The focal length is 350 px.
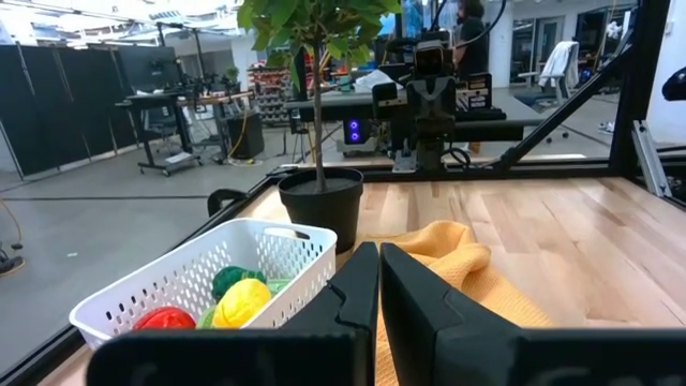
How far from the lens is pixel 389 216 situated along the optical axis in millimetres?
607

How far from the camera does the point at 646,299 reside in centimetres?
36.1

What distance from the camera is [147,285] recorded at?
0.313 metres

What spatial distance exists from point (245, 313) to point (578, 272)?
38.2 centimetres

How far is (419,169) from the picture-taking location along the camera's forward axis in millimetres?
755

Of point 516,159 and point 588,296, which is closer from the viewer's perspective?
point 588,296

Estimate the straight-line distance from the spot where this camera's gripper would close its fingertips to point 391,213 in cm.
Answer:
50.7

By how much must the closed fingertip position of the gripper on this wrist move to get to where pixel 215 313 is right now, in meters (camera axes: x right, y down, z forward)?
(-0.123, 0.083, 0.191)

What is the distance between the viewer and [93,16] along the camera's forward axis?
4.450 metres

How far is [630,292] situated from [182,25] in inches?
225.50

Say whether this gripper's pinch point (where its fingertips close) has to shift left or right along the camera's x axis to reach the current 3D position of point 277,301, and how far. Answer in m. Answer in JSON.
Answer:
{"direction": "left", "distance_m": 0.062}

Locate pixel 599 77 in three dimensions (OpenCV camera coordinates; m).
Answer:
(0.489, -0.228, 0.661)

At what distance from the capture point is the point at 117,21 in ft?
15.092

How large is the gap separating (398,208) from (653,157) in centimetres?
48.8

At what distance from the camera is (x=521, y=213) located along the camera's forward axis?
572 mm

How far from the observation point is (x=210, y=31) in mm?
4891

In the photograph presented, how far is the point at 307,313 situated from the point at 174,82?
16.105 feet

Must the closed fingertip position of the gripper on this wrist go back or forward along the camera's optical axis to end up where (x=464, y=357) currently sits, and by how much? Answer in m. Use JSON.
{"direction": "back", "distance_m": 0.063}

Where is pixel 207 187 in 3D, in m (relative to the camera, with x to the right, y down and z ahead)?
(-1.371, -0.089, 3.425)

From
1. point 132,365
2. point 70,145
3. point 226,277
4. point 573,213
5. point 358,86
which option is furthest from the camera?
point 70,145

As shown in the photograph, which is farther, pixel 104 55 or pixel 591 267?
pixel 104 55

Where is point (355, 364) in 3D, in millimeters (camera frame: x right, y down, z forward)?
(1, 18, 37)

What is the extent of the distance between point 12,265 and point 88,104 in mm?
2594

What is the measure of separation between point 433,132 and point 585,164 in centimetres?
33.7

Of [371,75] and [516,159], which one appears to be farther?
[371,75]

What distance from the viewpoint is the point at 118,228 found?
105.34 inches

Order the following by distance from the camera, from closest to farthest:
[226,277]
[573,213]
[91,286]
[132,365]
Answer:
[132,365] → [226,277] → [573,213] → [91,286]
